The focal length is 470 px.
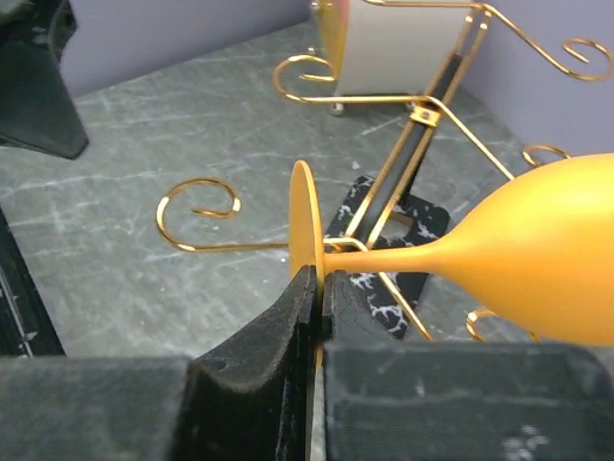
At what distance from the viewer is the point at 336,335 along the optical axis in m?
0.090

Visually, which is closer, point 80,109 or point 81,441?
point 81,441

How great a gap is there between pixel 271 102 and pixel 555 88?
0.428 m

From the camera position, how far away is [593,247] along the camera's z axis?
0.153 meters

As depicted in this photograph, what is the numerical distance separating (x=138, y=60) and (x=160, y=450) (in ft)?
2.749

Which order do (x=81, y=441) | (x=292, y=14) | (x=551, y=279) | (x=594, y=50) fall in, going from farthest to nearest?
(x=292, y=14), (x=594, y=50), (x=551, y=279), (x=81, y=441)

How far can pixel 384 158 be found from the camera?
0.699m

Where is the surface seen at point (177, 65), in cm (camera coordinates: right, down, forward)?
(-21.1, -27.1, 78.1)

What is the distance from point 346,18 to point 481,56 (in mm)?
292

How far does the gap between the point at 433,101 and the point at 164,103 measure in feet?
1.631

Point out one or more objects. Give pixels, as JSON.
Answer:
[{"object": "orange wine glass", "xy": [597, 242]}]

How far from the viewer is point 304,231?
0.570ft

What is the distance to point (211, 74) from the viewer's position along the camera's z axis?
0.772 meters

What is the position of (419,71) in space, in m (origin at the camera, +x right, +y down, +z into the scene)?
(0.157, -0.222, 0.642)

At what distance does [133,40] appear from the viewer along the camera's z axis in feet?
2.433

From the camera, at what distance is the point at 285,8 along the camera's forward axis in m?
0.862

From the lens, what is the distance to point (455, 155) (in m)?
0.713

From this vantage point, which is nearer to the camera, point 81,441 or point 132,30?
point 81,441
